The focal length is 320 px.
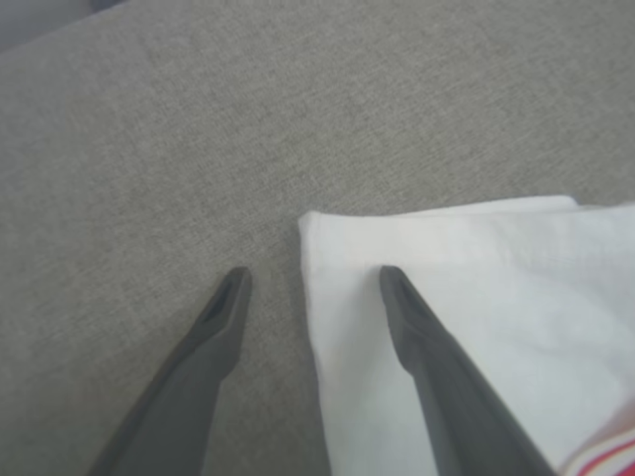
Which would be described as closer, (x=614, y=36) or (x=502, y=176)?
(x=502, y=176)

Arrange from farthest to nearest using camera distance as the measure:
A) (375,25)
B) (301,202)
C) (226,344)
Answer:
1. (375,25)
2. (301,202)
3. (226,344)

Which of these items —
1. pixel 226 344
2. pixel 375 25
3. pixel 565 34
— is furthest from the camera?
pixel 565 34

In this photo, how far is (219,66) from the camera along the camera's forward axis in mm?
123

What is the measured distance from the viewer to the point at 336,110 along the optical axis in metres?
0.125

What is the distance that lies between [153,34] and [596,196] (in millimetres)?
195

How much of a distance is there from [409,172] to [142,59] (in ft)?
0.351

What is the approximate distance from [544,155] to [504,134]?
0.021 metres

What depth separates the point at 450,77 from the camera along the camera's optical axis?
13.3cm

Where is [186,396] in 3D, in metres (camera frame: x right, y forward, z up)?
(-0.029, 0.070, -0.035)

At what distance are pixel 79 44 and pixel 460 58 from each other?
0.488 feet

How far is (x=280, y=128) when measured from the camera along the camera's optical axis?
0.121 m

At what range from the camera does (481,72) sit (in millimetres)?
136

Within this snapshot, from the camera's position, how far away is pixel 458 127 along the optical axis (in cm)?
12.8

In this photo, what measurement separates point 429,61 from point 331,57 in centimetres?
4.0

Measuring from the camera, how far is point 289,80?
0.126 metres

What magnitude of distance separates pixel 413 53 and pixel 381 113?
0.031m

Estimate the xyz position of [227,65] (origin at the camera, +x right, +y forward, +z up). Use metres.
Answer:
(-0.034, 0.124, 0.065)

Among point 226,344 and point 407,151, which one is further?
point 407,151

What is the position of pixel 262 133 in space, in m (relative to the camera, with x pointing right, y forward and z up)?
(-0.020, 0.120, 0.038)

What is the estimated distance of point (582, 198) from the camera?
13.7 centimetres

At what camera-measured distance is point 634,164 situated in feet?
0.492

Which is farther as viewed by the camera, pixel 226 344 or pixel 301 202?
pixel 301 202
